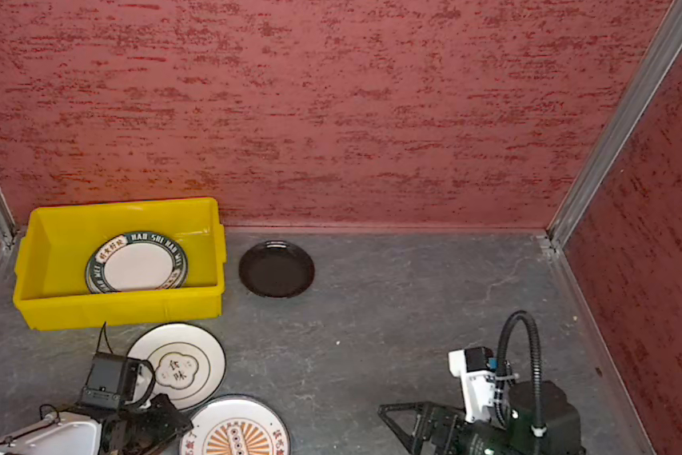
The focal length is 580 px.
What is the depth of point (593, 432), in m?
0.960
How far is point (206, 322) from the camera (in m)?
1.100
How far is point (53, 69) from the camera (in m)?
0.999
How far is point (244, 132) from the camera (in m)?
1.086
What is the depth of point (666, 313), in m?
0.959
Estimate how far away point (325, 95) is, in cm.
102.5
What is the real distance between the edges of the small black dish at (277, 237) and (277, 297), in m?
0.124
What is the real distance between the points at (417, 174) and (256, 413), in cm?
58.6
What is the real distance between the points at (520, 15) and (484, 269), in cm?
48.2
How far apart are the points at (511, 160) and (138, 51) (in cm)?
73.8
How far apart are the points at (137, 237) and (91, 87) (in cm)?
30.4
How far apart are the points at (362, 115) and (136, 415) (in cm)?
66.1
